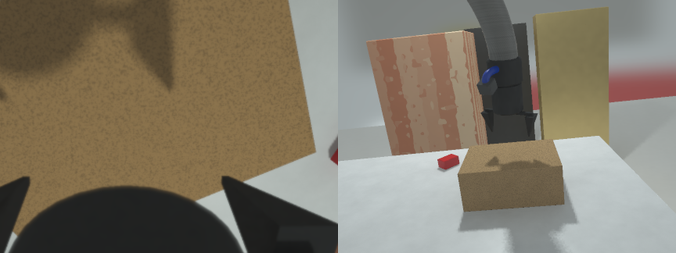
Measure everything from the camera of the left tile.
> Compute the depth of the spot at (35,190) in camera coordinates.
7.1 in
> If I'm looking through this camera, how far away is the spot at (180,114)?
7.0 in
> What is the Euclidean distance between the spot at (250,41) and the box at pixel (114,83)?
3.1 in
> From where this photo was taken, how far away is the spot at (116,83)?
6.4 in
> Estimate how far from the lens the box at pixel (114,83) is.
6.3 in
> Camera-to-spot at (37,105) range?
6.2 in
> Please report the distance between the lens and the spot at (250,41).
6.6 in
